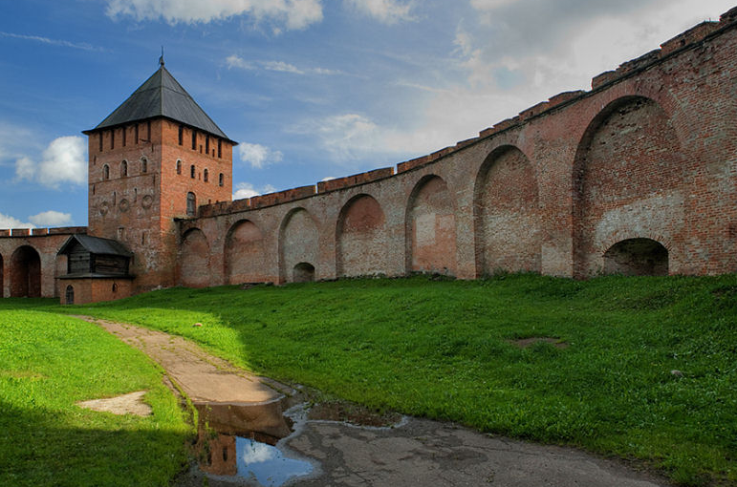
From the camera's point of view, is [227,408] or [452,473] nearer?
[452,473]

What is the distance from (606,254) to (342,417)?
9384 mm

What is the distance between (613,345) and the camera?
7065 mm

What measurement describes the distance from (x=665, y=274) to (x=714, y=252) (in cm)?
237

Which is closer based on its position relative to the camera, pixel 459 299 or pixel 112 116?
pixel 459 299

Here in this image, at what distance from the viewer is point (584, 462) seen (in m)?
4.34

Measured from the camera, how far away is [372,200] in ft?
71.0

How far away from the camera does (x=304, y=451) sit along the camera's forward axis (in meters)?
4.85

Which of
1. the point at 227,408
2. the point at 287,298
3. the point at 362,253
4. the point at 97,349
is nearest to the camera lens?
the point at 227,408

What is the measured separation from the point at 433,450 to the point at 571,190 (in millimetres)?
10142

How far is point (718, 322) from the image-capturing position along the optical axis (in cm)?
683

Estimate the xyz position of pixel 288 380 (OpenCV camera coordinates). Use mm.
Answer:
(-1256, 2153, 7809)

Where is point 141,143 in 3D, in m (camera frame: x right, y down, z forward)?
(-13.85, -6.11, 30.84)

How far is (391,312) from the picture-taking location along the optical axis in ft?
37.6

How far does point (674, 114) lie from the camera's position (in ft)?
34.6

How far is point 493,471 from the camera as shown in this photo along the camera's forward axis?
4.22 m

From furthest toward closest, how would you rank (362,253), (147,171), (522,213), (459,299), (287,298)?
(147,171) > (362,253) > (287,298) > (522,213) > (459,299)

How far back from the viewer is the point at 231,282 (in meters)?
28.6

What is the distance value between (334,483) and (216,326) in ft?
34.4

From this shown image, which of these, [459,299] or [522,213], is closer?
[459,299]

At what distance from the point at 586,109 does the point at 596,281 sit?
4.52 metres

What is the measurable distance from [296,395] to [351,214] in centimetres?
1619

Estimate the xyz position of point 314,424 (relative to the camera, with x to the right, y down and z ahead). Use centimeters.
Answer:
(-62, 207, 567)
